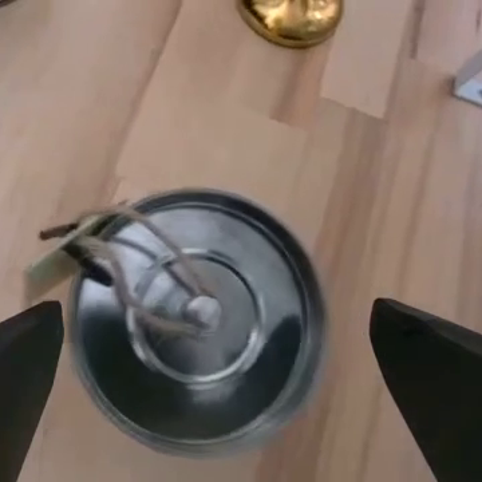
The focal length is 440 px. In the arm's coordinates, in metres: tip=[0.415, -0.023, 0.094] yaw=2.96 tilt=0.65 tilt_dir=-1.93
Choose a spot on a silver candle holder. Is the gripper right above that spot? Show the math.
Silver candle holder: pixel (189, 315)
Going straight down, the gripper lands at: (206, 325)
Gap right in the picture ≈ -0.004 m
Gap up in the picture ≈ 0.002 m
Picture right, in the arm's axes = (cos(yaw), sin(yaw)) = (cos(2.96), sin(2.96)) = (-0.984, 0.181)
Picture up, in the arm's axes = (-sin(yaw), cos(yaw)) = (-0.181, -0.984)
Move = gap right × picture right + gap up × picture up = -0.004 × (-0.984, 0.181) + 0.002 × (-0.181, -0.984) = (0.004, -0.003) m
Target = tip + move = (0.415, -0.023) + (0.004, -0.003) = (0.419, -0.026) m
Length of the move = √(0.004² + (-0.003)²) = 0.005 m
Lined up (within 0.02 m)? 0.005 < 0.02, so yes
